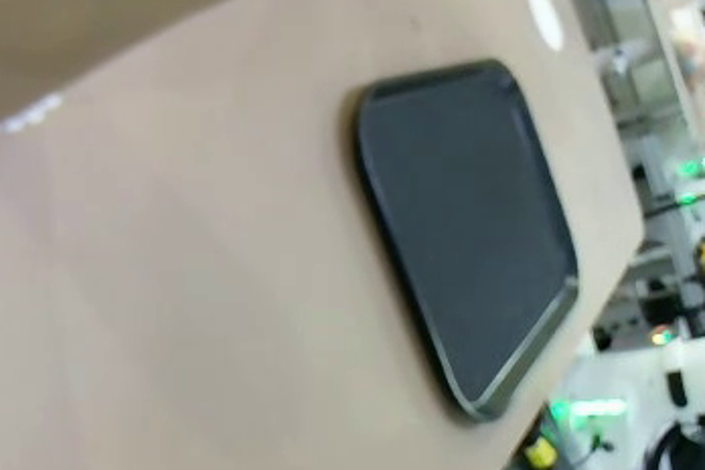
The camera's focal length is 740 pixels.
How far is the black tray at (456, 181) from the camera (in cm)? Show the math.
Physical span ≈ 26.2 cm
Edges: (420, 75), (526, 371)
Span in pixels = √((526 - 420)² + (371 - 75)²) = 314 px
Distance from the camera = focal length · physical span / span in pixels = 740 · 26.2 / 314 = 61.7 cm
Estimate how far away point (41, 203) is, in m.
0.28
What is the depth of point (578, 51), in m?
1.04
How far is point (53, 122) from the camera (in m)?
0.28
